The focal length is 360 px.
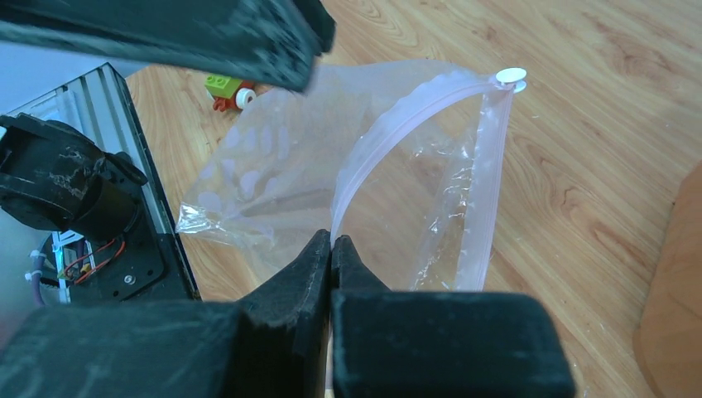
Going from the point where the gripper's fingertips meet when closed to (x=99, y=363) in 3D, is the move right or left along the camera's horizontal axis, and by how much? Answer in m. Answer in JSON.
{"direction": "left", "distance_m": 0.016}

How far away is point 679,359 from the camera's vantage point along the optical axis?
0.714ft

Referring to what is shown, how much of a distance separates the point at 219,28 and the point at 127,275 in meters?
0.38

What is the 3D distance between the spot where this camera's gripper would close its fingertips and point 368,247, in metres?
0.20

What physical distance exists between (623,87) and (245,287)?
46.6cm

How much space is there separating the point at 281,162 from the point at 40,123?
214 millimetres

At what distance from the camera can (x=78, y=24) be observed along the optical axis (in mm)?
75

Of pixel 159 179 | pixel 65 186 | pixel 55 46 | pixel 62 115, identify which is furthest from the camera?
pixel 62 115

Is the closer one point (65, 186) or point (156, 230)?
point (65, 186)

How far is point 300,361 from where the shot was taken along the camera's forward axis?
0.07m

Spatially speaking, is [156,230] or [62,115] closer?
[156,230]

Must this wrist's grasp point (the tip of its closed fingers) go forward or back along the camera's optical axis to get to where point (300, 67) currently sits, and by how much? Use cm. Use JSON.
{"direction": "back", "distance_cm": 6.6}

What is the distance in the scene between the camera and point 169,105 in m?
0.50

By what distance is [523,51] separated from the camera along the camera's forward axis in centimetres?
44.2

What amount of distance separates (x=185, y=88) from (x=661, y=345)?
585 mm

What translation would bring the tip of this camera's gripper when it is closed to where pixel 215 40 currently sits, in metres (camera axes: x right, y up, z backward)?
(-0.023, 0.053, 0.071)

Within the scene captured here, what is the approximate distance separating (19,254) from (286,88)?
1.684 feet

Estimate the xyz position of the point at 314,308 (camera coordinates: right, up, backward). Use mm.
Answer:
(-7, -24, -77)

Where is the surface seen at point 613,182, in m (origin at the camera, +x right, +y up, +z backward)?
(0.261, 0.015, -0.346)

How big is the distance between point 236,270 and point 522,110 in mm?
361

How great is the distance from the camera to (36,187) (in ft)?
0.95

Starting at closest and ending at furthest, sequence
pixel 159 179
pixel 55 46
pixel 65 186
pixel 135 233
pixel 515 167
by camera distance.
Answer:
pixel 55 46 → pixel 65 186 → pixel 515 167 → pixel 135 233 → pixel 159 179

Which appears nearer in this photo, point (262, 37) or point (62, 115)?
point (262, 37)

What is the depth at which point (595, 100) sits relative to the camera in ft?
1.28

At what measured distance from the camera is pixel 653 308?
0.25 m

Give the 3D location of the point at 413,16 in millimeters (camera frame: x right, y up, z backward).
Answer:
(95, 258, -506)

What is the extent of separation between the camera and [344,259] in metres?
0.11
